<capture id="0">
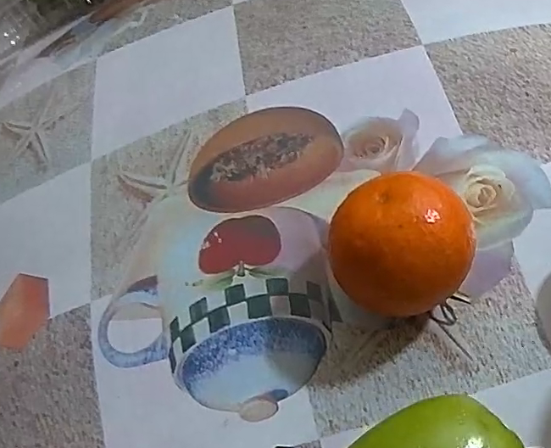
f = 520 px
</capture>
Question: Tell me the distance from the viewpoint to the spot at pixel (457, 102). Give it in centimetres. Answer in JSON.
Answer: {"answer_cm": 16.5}

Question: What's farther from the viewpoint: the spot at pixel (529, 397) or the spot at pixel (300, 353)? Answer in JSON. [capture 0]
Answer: {"answer": "spot at pixel (300, 353)"}

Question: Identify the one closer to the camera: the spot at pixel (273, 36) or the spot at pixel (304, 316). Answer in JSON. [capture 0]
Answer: {"answer": "spot at pixel (304, 316)"}

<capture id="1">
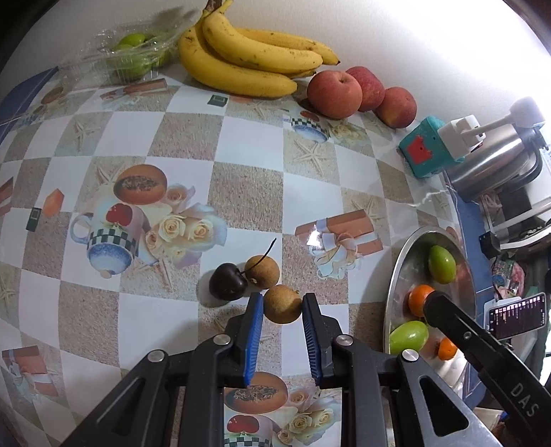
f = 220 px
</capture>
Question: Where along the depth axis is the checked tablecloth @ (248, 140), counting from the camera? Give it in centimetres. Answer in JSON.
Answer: {"answer_cm": 21.0}

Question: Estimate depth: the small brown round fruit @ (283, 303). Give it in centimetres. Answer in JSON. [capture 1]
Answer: {"answer_cm": 11.8}

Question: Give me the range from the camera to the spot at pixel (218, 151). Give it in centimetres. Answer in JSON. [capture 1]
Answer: {"answer_cm": 19.6}

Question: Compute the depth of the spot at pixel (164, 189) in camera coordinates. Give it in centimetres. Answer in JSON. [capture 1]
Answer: {"answer_cm": 17.0}

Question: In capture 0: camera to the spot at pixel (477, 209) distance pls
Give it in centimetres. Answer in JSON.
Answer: {"answer_cm": 14.5}

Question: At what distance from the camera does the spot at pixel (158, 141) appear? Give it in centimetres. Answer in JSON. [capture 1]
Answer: {"answer_cm": 18.1}

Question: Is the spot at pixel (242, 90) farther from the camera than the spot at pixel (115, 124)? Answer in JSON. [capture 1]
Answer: {"answer": true}

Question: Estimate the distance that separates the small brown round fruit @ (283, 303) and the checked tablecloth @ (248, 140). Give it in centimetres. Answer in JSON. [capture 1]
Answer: {"answer_cm": 16.3}

